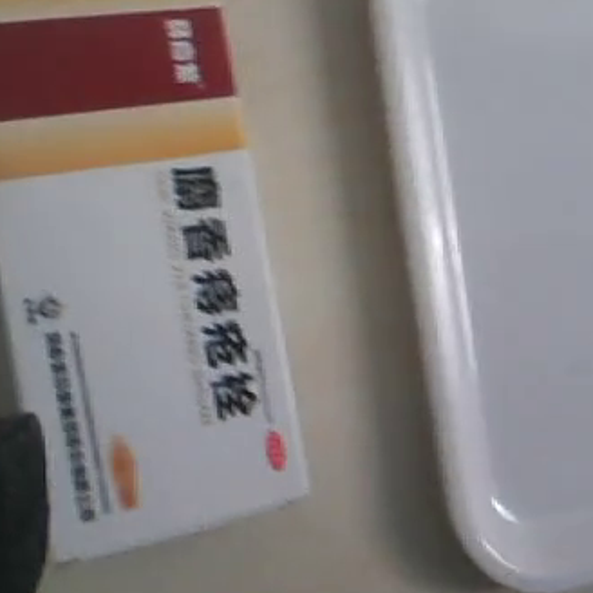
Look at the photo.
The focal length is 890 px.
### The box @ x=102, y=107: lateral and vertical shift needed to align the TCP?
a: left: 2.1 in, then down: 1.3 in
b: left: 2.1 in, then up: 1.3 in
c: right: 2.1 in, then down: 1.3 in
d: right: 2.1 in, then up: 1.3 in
b: left: 2.1 in, then up: 1.3 in

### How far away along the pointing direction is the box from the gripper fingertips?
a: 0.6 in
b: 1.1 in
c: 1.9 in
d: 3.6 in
d: 3.6 in

